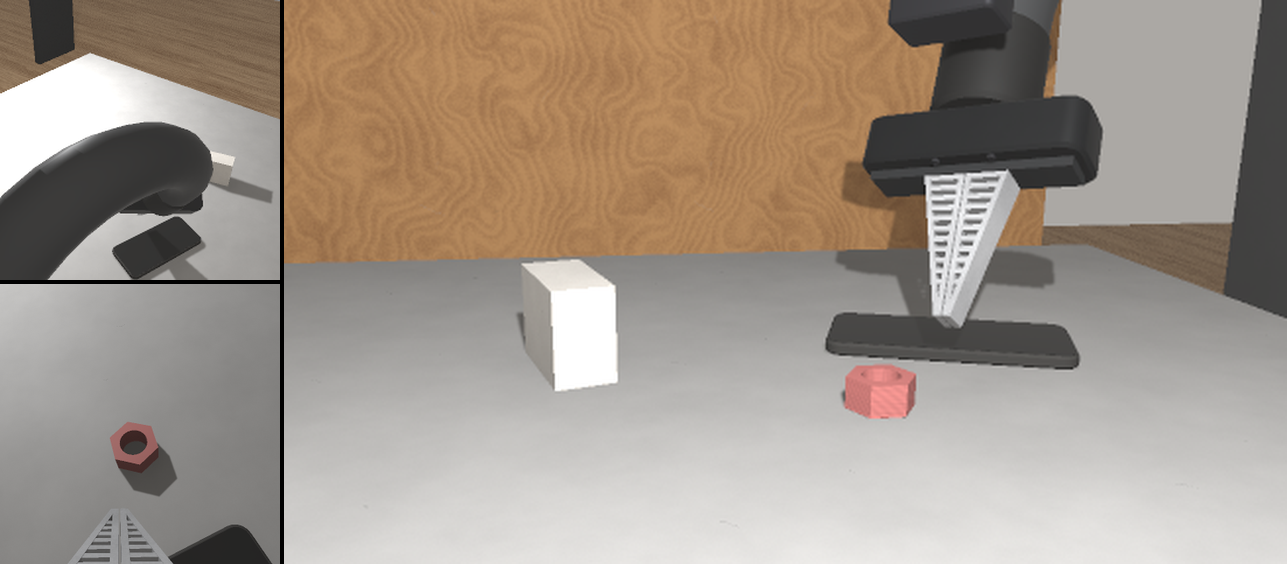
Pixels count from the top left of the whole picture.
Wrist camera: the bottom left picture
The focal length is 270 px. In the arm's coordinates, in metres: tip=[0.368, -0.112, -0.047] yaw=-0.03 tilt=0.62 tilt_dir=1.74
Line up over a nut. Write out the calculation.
Nut: pixel (133, 435)
Going straight down, the gripper lands at: (126, 531)
Offset right in the image ≈ 0.008 m
Offset up in the image ≈ 0.071 m
Image right, in the arm's axes = (cos(yaw), sin(yaw)) = (cos(-0.03), sin(-0.03)) = (1.000, -0.030)
Image up, in the arm's axes = (-sin(yaw), cos(yaw)) = (0.030, 1.000)
Move = offset right × image right + offset up × image up = 0.008 × (1.000, -0.030) + 0.071 × (0.030, 1.000) = (0.010, 0.071) m
Goal = tip + move = (0.368, -0.112) + (0.010, 0.071) = (0.378, -0.041) m
Length of the move = √(0.010² + 0.071²) = 0.072 m
Lined up before the move (within 0.02 m)? 0.072 ≥ 0.02, so no
